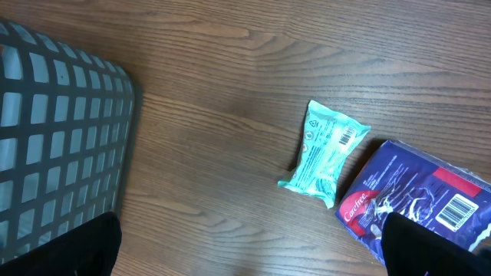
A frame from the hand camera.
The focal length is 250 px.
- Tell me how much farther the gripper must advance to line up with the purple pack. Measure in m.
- 0.142 m
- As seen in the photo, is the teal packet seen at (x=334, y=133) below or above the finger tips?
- above
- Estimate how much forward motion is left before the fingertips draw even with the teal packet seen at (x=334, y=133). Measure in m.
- 0.226 m
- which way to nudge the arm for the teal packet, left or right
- right
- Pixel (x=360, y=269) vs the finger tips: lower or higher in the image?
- lower
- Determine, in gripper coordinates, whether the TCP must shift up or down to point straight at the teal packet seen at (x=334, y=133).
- down
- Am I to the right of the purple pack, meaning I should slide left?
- no
